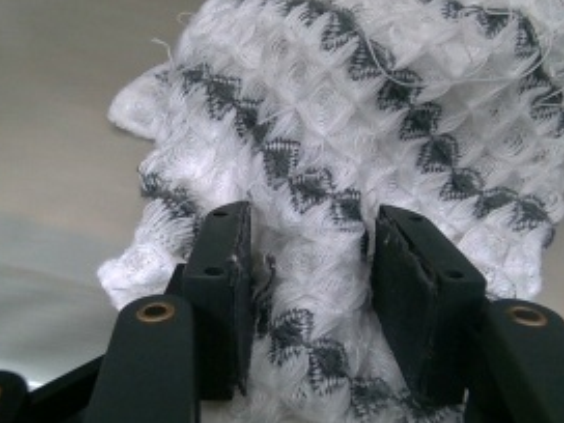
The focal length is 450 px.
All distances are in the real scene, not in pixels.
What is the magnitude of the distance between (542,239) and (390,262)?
0.138 feet

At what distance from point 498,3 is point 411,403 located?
90mm

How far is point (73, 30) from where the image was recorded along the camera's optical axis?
16.2 centimetres

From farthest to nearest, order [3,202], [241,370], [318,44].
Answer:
[3,202] > [318,44] > [241,370]

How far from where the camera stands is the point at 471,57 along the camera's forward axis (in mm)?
99

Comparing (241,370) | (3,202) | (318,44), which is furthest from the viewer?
(3,202)

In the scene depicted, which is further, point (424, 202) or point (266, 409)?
point (424, 202)

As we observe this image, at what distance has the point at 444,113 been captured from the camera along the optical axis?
0.331 feet

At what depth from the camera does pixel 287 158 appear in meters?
0.095

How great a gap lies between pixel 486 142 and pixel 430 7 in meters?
0.033

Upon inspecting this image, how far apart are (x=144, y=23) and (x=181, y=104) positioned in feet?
0.271

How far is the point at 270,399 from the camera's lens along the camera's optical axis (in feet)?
0.261

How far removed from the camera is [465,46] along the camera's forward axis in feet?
0.324

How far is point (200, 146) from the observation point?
10.0 centimetres

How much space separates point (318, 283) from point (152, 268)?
33 millimetres

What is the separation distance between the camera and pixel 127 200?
12.5 cm

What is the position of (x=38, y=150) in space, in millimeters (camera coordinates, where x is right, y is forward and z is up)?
(-72, 132, 18)

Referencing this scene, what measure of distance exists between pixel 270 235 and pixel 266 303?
0.55 inches

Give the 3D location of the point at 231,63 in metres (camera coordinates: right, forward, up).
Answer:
(-0.011, 0.102, 0.033)

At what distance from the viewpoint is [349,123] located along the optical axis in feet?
0.316

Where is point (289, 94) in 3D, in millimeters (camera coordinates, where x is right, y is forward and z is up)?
(2, 97, 25)

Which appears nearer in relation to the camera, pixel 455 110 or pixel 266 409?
pixel 266 409
